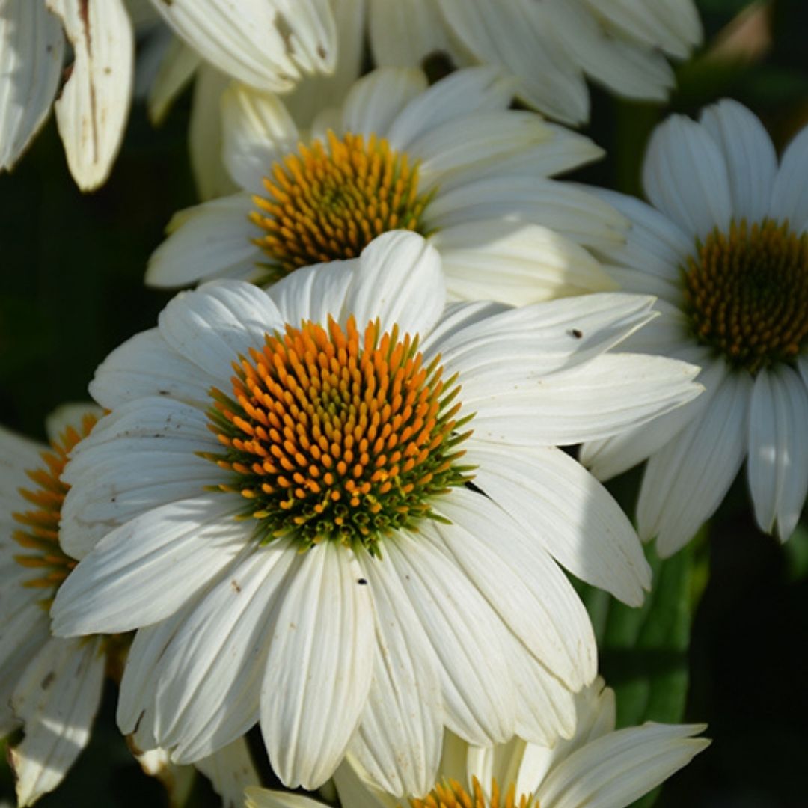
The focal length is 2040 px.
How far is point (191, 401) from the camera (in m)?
0.294
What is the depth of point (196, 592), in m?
0.275
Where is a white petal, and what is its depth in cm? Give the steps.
Position in the image: (316, 666)
Opposite edges: (295, 785), (336, 543)
Span in pixels = √((336 - 295)² + (785 - 543)²) = 245 px
Actual span ≈ 3.2 cm
Depth = focal length × actual span / span in pixels = 2040 × 3.2 / 245 = 26.6 cm
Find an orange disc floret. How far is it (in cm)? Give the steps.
Position in the image: (337, 432)
Opposite edges: (212, 427), (464, 437)
Span in pixels = √((464 - 212)² + (437 - 427)²) = 252 px
Actual span ≈ 3.5 cm
Depth = focal length × actual span / span in pixels = 2040 × 3.5 / 252 = 28.3 cm
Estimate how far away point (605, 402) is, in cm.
28.9
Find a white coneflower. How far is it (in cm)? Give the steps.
Position in the image: (357, 513)
Opposite edges: (57, 619), (696, 392)
Span in pixels = √((696 - 57)² + (619 - 392)²) = 678 px
Actual span ≈ 9.4 cm
Depth = focal length × actual span / span in pixels = 2040 × 9.4 / 678 = 28.3 cm
